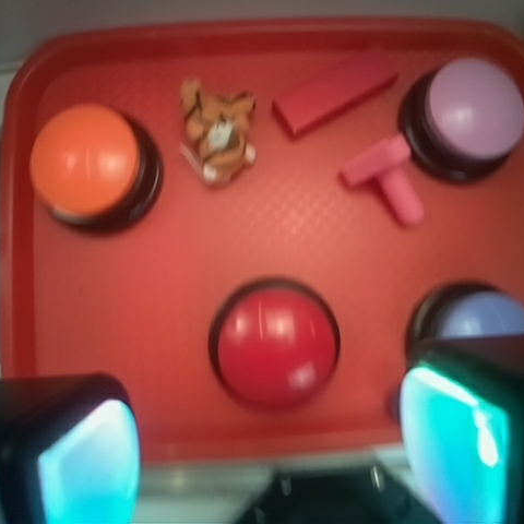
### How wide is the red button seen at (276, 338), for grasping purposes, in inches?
3.0in.

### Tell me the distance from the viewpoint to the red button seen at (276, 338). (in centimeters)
21.9cm.

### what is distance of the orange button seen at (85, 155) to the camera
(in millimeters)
220mm.

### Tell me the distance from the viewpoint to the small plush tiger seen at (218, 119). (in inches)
9.1in.

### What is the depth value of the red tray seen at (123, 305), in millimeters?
247mm.

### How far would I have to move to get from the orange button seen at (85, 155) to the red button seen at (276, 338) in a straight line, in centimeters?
16.4cm.

